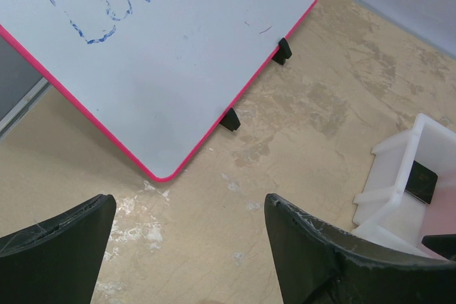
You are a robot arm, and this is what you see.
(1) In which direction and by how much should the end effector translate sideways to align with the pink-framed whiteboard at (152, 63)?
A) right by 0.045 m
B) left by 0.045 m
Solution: B)
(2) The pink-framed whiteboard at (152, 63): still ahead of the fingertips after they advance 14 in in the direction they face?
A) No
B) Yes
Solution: A)
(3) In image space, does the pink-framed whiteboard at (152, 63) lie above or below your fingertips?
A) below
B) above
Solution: B)
